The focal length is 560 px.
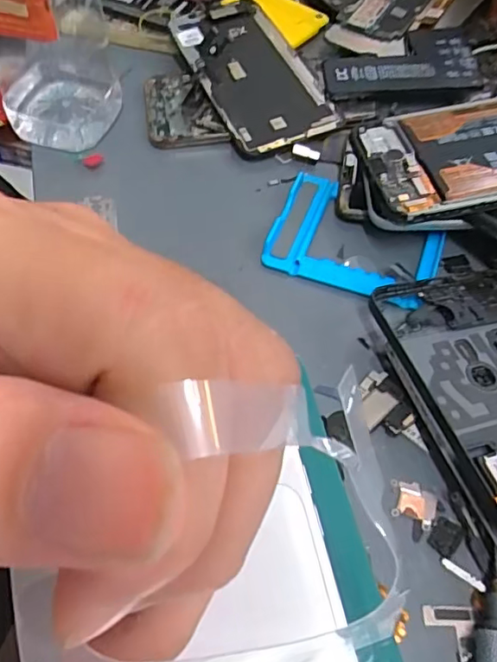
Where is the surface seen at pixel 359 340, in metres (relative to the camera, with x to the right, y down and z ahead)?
(0.051, 0.004, 0.259)

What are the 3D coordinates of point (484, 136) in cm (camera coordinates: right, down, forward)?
(11.9, -9.8, 28.2)

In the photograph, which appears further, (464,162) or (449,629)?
(464,162)

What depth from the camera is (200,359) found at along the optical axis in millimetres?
79

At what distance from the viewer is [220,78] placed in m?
0.346

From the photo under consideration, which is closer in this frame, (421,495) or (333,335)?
(421,495)

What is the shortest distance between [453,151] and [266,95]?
0.121 m

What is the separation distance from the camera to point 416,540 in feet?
0.691

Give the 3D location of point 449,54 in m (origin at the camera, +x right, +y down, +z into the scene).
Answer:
(0.126, -0.173, 0.348)

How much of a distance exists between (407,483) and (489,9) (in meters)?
0.339

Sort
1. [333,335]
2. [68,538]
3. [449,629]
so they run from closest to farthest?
[68,538], [449,629], [333,335]

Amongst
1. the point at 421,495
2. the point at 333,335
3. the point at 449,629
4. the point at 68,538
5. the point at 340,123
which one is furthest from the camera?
the point at 340,123

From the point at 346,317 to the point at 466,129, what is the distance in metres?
0.117

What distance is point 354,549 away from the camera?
20.4cm

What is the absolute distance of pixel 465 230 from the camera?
28.0cm

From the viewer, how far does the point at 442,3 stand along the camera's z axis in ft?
1.237

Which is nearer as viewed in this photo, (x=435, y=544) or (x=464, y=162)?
(x=435, y=544)

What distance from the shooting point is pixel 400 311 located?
266 mm

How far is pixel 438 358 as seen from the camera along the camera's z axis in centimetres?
24.3

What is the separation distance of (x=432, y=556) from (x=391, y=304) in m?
0.110

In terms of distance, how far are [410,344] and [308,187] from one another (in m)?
0.111

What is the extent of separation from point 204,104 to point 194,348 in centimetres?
30.0

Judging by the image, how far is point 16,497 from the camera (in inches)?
2.63
